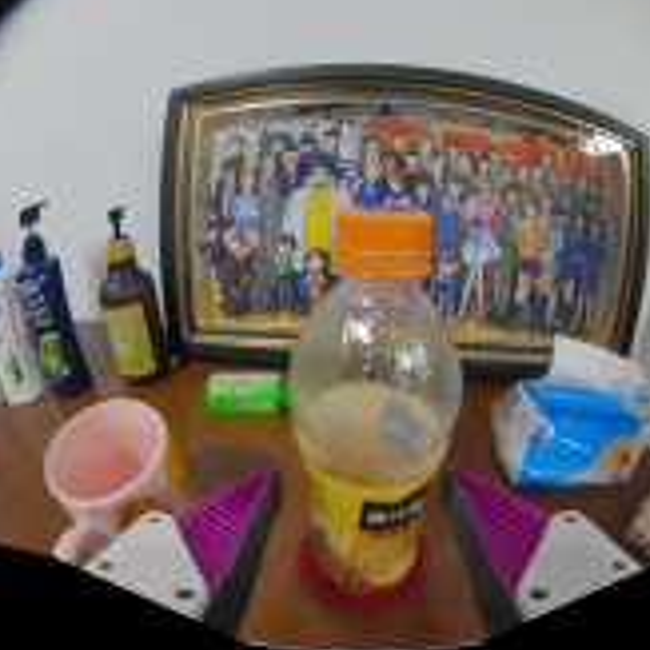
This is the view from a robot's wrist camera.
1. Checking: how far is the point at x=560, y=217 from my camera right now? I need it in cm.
Somewhere near 32.3 centimetres.
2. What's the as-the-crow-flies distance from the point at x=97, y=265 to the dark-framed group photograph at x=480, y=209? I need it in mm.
Around 605 millimetres.
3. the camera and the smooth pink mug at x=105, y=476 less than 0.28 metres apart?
yes
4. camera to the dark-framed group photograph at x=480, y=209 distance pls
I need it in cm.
Depth: 33.8 centimetres.
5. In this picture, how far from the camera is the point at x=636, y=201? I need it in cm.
Maybe 28.2 centimetres.
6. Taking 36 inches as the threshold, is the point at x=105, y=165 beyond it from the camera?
no
